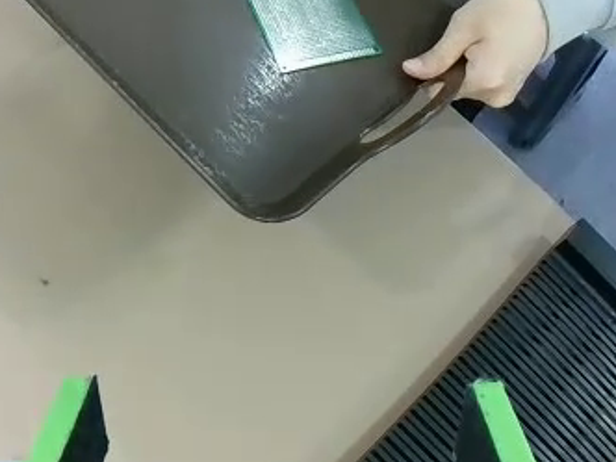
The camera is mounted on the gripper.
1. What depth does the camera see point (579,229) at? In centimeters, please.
59.3 centimeters
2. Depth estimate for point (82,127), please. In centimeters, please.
60.9 centimeters
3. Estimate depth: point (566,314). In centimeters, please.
58.6 centimeters
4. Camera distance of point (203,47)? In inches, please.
17.8 inches
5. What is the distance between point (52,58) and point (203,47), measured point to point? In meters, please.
0.261 meters
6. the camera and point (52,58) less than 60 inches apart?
yep
